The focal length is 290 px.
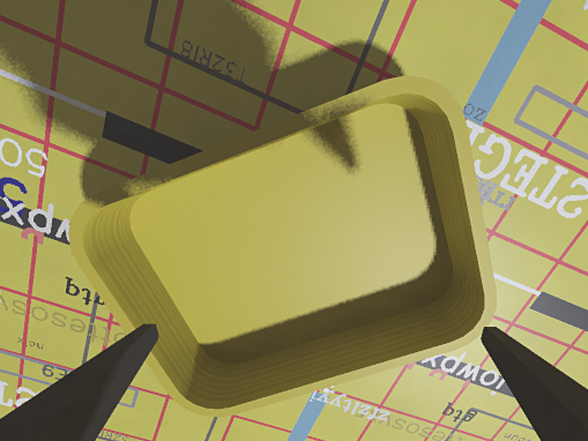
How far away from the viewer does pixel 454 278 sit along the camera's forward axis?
0.160 m

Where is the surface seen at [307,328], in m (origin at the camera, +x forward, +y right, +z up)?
(0.178, 0.010, -0.068)

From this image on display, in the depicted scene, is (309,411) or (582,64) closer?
(582,64)

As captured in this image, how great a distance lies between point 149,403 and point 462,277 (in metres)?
0.223

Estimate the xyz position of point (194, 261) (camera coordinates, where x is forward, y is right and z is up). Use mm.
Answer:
(170, -55, -24)

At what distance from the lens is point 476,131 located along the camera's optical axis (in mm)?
143

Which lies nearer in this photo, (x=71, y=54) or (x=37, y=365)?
(x=71, y=54)

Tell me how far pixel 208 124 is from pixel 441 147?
111mm

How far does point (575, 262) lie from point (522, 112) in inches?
3.81

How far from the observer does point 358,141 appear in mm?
146

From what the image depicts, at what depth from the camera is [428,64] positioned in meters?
0.138

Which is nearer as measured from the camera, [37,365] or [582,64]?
[582,64]

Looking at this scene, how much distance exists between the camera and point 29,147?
0.163 metres

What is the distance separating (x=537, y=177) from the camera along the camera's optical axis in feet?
0.480

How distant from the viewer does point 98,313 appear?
7.39 inches

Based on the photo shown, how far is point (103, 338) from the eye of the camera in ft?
0.633

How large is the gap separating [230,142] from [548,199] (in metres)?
0.168

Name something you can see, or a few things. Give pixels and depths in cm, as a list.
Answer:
- tray [299,251]: 16.4 cm
